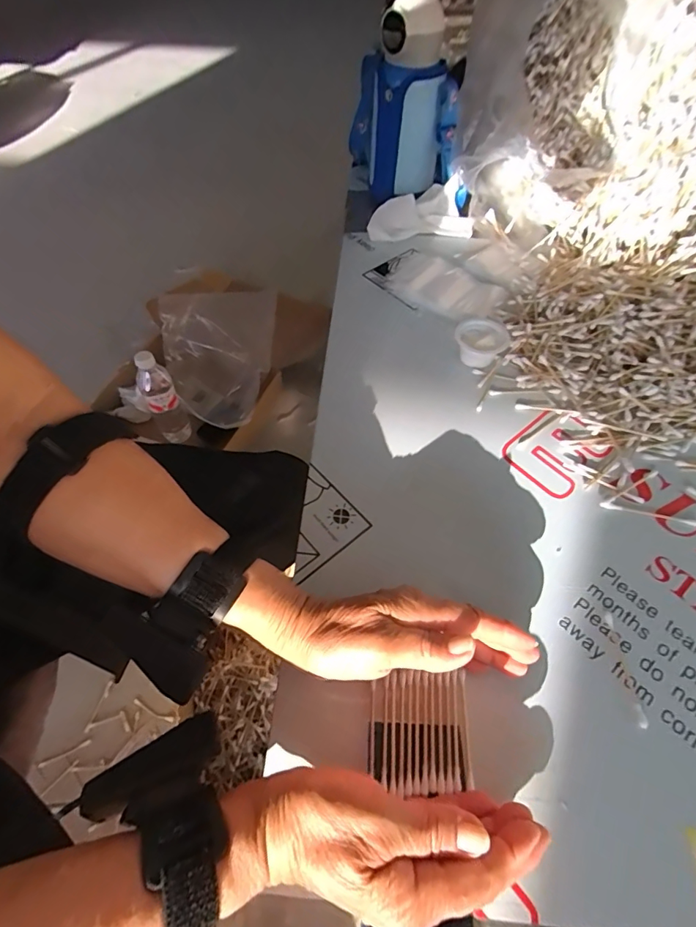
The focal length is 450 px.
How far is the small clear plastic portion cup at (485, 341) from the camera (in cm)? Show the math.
Edges: (455, 339), (509, 339)
Real size ~ 5.8 cm
Apparent size = 509 - 455 = 54 px
Depth = focal length * real size / apparent size = 450 * 5.8 / 54 = 48.3 cm
